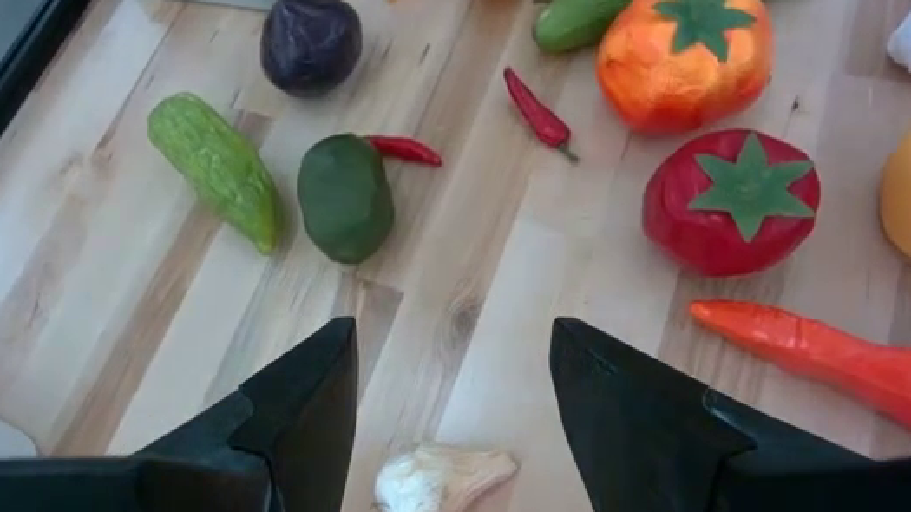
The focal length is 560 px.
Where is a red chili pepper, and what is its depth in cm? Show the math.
Position in the image: (549, 129)
Opposite edges: (505, 83), (576, 156)
Span in the image = √((576 - 505)² + (156 - 83)²) = 102 px
Real span ≈ 6.1 cm
Depth = focal length · real span / span in the image = 560 · 6.1 / 102 = 33.5 cm
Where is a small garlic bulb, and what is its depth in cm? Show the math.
Position in the image: (429, 483)
Opposite edges: (416, 448), (462, 509)
Span in the image = √((462 - 416)² + (509 - 448)²) = 76 px
Real span ≈ 3.3 cm
Depth = focal length · real span / span in the image = 560 · 3.3 / 76 = 24.3 cm
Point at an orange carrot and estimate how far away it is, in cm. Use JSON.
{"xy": [896, 375], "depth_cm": 22.2}
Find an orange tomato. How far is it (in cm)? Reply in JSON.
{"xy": [672, 87], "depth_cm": 26.6}
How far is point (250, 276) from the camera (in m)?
0.34
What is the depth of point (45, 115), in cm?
43.4
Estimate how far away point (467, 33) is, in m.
0.36
